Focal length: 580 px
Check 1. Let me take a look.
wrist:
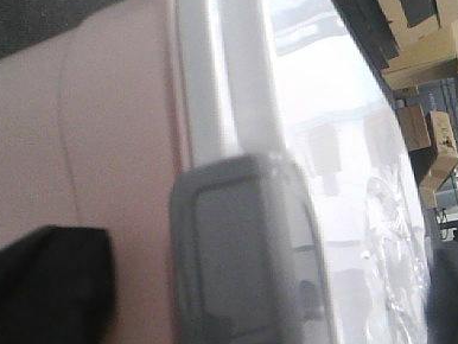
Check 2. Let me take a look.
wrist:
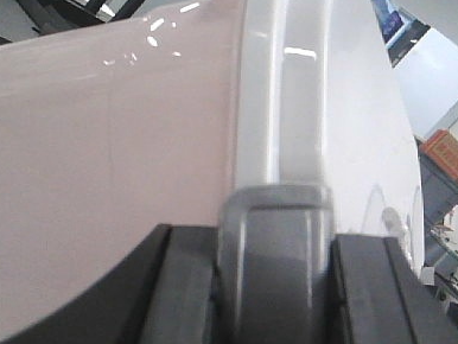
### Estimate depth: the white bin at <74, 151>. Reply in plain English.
Roughly 5.8 inches.

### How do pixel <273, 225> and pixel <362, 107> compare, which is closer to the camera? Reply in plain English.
Should be pixel <273, 225>.

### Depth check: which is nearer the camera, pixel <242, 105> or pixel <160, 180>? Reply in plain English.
Looks like pixel <242, 105>.

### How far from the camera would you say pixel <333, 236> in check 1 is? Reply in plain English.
About 5.7 inches from the camera.

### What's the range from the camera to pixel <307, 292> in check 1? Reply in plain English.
The camera is 4.0 inches from pixel <307, 292> in check 1.

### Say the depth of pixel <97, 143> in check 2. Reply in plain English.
5.8 inches, roughly.

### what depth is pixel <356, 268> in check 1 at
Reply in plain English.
I'd say 6.2 inches.

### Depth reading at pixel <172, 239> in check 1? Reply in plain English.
About 3.4 inches from the camera.

